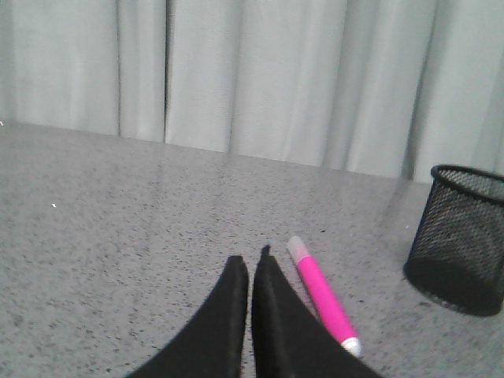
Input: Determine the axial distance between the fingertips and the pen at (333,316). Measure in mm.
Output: 112
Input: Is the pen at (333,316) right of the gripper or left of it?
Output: right
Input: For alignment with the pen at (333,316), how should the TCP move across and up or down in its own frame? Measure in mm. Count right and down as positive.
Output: (56, 109)
